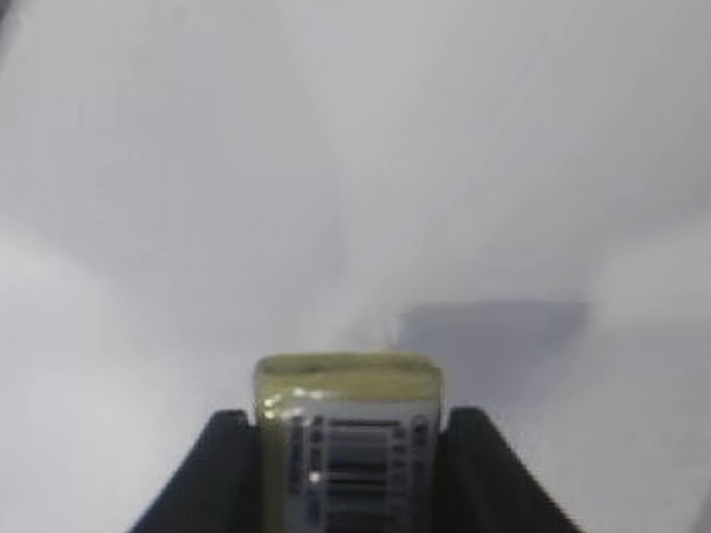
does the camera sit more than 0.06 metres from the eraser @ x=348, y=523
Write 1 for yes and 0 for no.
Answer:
1
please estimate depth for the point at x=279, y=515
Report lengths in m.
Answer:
0.109
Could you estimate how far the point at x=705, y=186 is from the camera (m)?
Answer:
0.146
